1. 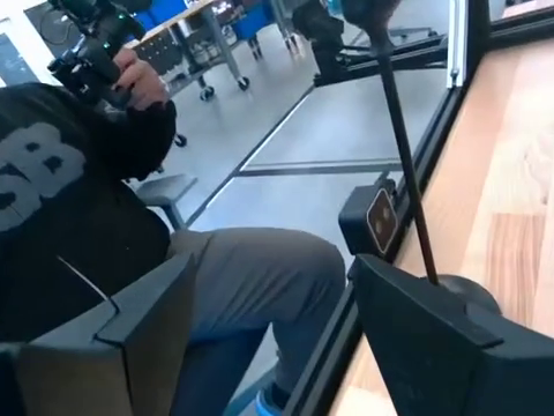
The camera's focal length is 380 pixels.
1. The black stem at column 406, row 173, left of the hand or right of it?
Right!
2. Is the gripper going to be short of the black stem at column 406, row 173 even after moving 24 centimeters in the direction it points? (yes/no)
no
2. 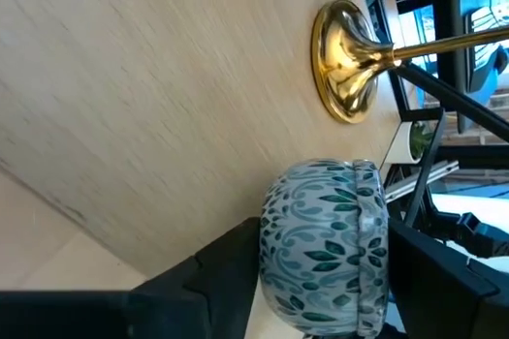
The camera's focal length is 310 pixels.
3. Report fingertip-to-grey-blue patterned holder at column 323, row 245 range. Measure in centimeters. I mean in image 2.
Approximately 2.5 centimeters.
